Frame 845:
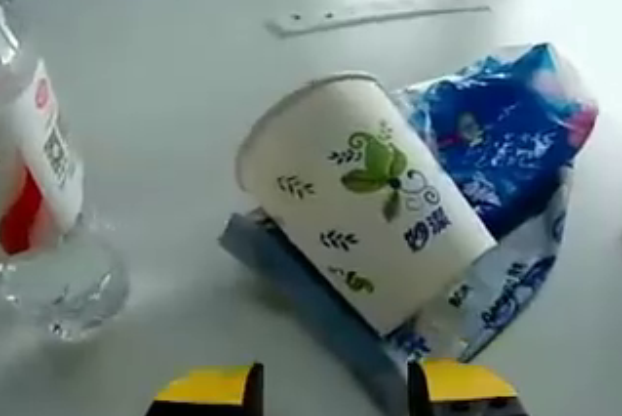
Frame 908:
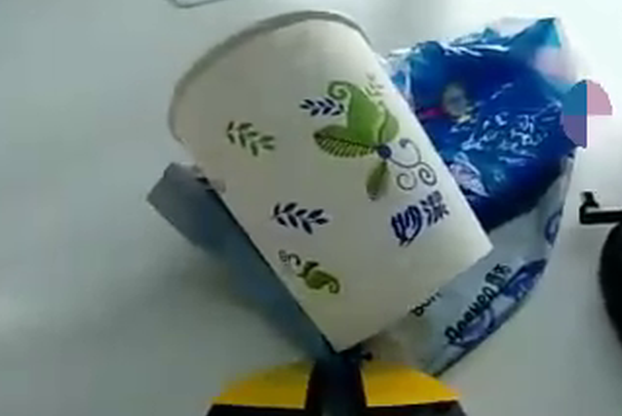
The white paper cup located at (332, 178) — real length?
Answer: around 82 mm
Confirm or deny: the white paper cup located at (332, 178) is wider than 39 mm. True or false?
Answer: true
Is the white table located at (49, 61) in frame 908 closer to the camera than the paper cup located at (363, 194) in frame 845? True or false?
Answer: false
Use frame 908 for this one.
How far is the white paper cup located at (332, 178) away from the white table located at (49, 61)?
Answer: around 272 mm
